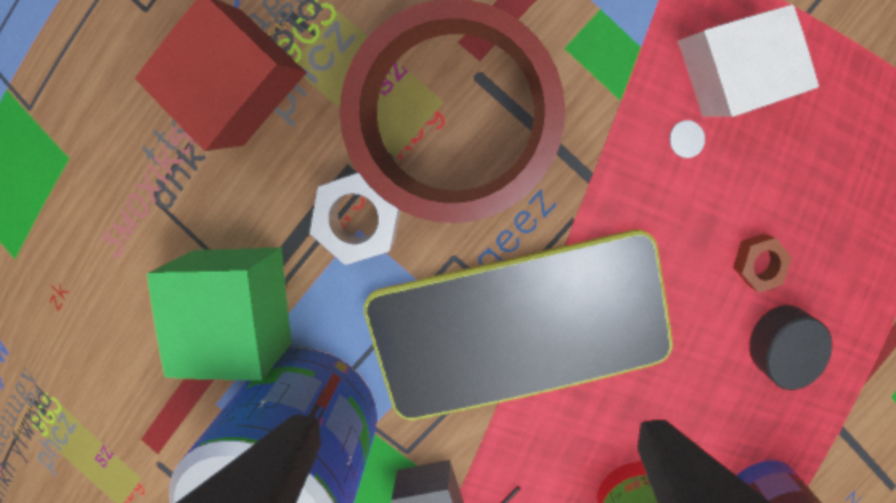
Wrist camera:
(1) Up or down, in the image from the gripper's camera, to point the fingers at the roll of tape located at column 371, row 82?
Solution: up
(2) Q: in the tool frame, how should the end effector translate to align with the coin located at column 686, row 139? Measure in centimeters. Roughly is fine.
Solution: right 10, up 5
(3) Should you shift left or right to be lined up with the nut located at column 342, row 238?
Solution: left
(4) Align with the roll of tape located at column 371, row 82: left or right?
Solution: left
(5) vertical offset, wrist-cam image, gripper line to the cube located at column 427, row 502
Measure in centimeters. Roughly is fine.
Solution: down 13
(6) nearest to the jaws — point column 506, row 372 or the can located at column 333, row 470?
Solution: can located at column 333, row 470
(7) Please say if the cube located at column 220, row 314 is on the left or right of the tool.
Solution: left
